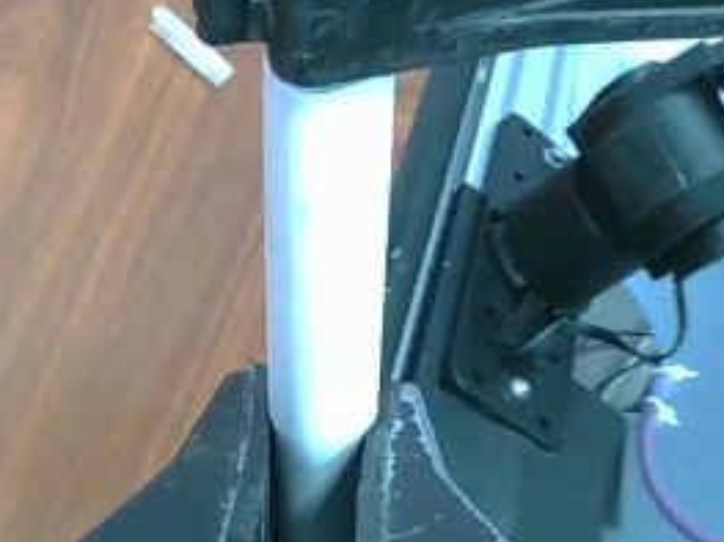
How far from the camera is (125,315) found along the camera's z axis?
1.290 feet

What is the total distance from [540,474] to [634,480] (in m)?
0.07

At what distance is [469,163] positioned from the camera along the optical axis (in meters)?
0.57

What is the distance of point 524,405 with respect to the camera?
495mm

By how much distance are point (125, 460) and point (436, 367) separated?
0.529 ft

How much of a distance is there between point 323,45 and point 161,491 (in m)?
0.04

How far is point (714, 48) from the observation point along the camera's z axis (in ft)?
1.46

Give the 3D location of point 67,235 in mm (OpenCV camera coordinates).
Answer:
(-107, -13, 393)

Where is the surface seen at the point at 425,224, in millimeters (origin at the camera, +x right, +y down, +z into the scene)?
(32, -24, 532)

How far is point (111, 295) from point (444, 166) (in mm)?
227

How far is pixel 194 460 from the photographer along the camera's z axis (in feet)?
0.36

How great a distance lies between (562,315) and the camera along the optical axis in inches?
20.81

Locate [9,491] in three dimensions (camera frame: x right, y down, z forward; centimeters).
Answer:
(-10.9, 6.8, 33.7)

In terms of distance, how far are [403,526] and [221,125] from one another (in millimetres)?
392

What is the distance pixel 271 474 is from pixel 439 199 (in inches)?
16.77

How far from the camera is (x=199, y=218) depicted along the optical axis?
437 mm

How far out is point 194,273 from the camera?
0.42m

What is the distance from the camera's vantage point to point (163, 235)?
1.384 feet
